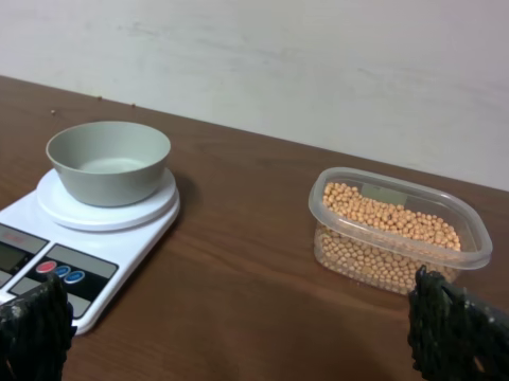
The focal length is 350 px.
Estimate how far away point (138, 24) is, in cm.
60.3
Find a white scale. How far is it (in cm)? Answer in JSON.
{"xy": [52, 234], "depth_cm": 31.3}
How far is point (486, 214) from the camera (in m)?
0.49
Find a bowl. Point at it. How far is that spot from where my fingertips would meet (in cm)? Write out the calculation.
Where the fingertips would meet: pixel (233, 315), depth ≈ 9.5 cm
Bowl: pixel (106, 155), depth ≈ 39.2 cm
Forward = object depth - fingertip depth = 39.2 - 9.5 = 29.7 cm
Right of the fingertips ≈ -14.6 cm
Down from the fingertips ≈ -7.3 cm
Distance = sqrt(forward^2 + right^2 + down^2) = sqrt(29.7^2 + (-14.6)^2 + (-7.3)^2) = 33.9 cm
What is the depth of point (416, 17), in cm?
48.3
